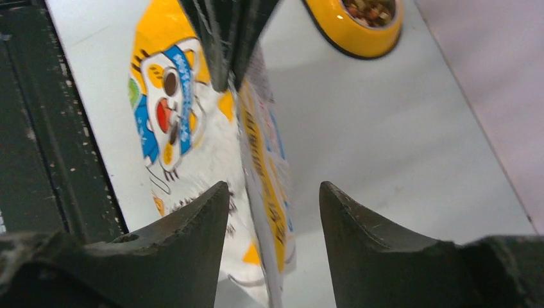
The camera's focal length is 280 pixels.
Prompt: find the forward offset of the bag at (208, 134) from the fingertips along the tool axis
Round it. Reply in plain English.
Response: In the gripper's forward direction, the gap from the tips to the bag measures 6 centimeters.

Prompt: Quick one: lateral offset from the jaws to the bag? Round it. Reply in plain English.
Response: Measured left/right from the fingertips, the bag sits 5 centimeters left.

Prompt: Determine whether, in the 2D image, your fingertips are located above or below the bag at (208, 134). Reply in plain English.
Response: In the 2D image, the fingertips are below the bag at (208, 134).

